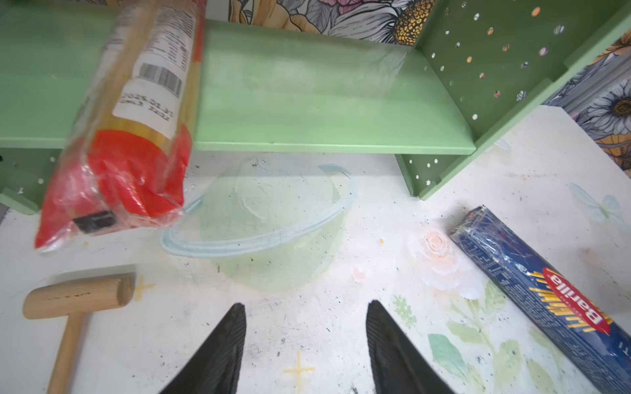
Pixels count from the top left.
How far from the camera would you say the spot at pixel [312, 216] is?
12.4 in
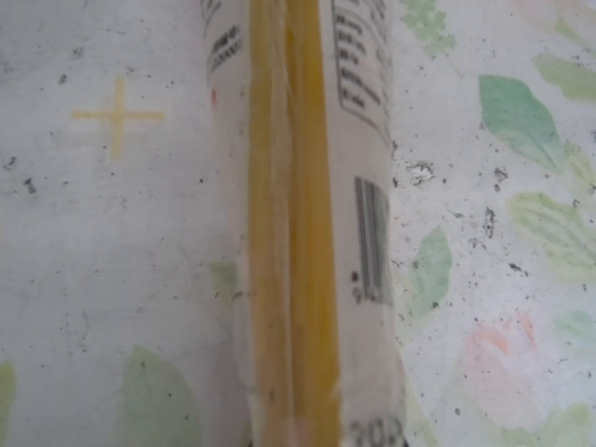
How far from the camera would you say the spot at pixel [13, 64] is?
5.7 in
